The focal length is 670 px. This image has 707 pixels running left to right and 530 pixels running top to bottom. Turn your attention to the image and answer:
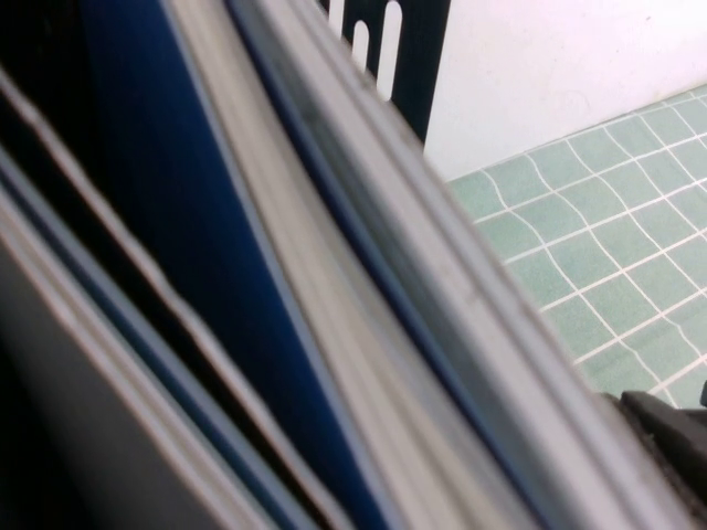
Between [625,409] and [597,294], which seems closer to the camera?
[625,409]

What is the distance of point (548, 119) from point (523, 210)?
0.083 meters

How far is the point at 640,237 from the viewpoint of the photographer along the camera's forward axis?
0.575m

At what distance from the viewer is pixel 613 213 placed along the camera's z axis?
0.586 meters

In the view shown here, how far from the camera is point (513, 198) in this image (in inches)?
22.13

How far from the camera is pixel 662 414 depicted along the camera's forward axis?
0.339ft

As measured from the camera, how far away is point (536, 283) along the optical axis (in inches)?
19.95

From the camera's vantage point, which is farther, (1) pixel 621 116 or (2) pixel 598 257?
(1) pixel 621 116

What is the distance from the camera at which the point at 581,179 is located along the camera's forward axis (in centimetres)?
60.4

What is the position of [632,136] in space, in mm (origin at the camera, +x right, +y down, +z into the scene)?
(274, -136, 673)

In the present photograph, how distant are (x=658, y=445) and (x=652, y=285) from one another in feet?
1.594

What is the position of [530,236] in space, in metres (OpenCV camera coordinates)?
(0.139, -0.029, 0.538)

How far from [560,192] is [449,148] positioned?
0.420ft

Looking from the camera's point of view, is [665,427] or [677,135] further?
[677,135]

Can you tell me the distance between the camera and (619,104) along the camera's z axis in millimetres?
628

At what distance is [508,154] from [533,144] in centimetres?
2.8

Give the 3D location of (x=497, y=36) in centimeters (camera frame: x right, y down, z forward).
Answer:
(9.2, -15.5, 44.3)

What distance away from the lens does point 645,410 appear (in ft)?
0.346

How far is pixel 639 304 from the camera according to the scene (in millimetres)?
522

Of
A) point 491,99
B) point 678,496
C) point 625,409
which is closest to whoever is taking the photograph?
point 678,496

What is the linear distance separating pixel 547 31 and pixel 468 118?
0.257 ft

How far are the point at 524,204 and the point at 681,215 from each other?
0.160 metres

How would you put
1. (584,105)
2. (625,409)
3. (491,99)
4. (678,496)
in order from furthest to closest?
(584,105), (491,99), (625,409), (678,496)
